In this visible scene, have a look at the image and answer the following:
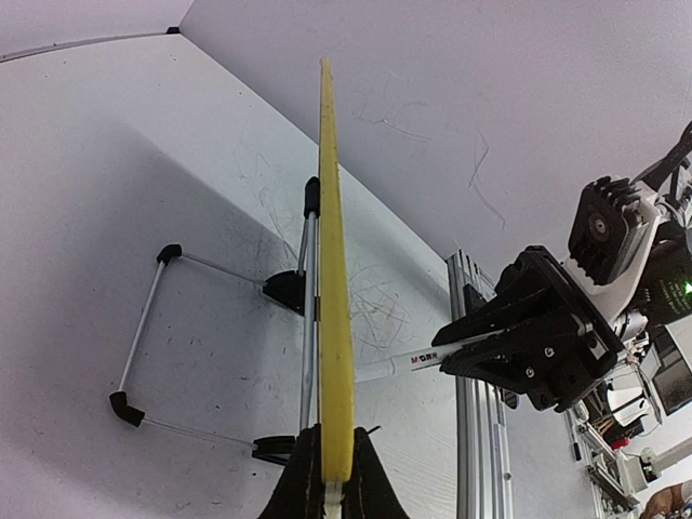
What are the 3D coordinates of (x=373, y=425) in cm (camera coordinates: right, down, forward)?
(3.6, 16.7, 33.0)

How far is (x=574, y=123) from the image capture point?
56.0 cm

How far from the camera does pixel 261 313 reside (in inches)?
12.89

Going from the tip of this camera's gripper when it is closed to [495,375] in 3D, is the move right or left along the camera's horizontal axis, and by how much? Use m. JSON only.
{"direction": "right", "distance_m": 0.092}

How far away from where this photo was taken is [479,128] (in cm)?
61.0

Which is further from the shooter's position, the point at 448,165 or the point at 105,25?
the point at 448,165

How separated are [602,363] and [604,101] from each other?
0.604 m

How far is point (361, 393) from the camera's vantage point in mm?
347

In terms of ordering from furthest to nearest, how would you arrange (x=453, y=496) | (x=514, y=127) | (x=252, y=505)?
1. (x=514, y=127)
2. (x=453, y=496)
3. (x=252, y=505)

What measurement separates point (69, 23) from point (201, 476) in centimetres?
55.4

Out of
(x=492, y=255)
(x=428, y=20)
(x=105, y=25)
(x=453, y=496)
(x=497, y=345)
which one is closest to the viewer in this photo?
(x=497, y=345)

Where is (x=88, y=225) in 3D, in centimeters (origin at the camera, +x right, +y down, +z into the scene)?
(-20.1, -2.2, 25.0)

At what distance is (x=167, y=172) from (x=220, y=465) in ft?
0.932

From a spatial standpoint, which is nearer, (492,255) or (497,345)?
(497,345)

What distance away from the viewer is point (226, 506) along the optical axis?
0.196 meters

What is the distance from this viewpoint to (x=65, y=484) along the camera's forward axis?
0.454 ft

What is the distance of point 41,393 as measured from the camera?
16.0 centimetres

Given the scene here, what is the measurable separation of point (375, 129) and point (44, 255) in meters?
0.573

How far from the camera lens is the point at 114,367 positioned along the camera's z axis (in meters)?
0.206

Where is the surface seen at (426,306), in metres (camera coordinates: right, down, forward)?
(0.138, 0.083, 0.552)

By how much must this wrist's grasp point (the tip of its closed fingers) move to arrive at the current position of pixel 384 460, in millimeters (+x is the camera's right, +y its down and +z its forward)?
(45, 145, 216)

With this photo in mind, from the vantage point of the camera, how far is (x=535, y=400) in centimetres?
19.9

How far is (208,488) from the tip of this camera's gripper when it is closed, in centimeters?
16.8

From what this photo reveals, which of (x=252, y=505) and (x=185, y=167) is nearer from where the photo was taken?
(x=252, y=505)

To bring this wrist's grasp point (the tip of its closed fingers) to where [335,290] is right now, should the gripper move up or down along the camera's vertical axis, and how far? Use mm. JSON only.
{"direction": "up", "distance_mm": 44}

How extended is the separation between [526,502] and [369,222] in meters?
0.508

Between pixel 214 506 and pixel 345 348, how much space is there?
0.678 ft
